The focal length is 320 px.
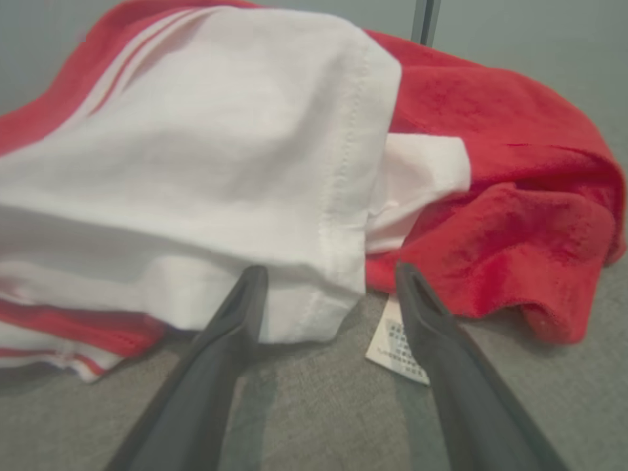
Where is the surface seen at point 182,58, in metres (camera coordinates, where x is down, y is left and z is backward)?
(-0.059, 0.044, -0.111)

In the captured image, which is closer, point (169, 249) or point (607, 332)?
point (169, 249)

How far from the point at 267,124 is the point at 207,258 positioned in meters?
0.041

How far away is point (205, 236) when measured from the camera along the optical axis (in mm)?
93

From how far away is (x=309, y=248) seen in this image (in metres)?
0.099

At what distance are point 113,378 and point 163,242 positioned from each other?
0.060 m

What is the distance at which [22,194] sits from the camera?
90 millimetres

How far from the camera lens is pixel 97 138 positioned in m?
0.091

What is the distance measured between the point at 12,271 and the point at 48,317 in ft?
0.057

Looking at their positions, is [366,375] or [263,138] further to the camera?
[366,375]

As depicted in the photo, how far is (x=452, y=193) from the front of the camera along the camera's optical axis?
0.114 metres

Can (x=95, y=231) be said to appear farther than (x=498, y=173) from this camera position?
No

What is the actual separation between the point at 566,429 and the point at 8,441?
184 mm

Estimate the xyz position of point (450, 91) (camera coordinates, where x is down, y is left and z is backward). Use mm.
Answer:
(-66, -62, -145)

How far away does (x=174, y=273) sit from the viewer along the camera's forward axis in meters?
0.094

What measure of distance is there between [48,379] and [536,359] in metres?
0.178

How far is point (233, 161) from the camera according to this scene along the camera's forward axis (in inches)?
3.63

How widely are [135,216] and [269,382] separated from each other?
6.9cm

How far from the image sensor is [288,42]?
0.102 m

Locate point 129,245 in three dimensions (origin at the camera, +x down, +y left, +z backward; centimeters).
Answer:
(0.3, 5.2, -9.4)

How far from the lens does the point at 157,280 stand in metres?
0.096
